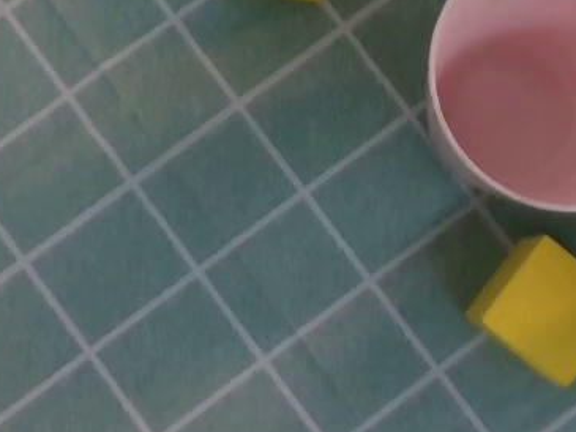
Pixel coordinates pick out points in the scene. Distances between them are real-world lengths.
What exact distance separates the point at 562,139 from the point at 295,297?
112 mm

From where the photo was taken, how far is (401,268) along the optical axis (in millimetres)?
344

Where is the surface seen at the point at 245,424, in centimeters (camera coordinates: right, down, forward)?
(-1.5, 7.4, 34.2)

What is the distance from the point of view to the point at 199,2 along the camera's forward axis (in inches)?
13.99

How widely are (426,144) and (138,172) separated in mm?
106

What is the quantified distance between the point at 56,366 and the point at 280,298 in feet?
0.27

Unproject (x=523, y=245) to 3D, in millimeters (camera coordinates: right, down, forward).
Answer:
(81, 10, 327)

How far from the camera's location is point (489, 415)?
33.9 cm

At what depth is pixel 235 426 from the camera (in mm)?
342

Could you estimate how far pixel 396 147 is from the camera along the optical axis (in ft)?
1.14

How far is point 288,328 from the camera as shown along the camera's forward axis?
13.52 inches

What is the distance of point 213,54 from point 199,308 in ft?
0.31

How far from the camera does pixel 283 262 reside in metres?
0.34

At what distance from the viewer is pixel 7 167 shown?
352mm

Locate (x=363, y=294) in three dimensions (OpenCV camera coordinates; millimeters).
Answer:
(27, 28, 343)

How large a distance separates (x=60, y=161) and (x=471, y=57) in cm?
15.3

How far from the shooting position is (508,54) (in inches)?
13.53

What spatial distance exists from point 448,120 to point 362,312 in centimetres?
7.7
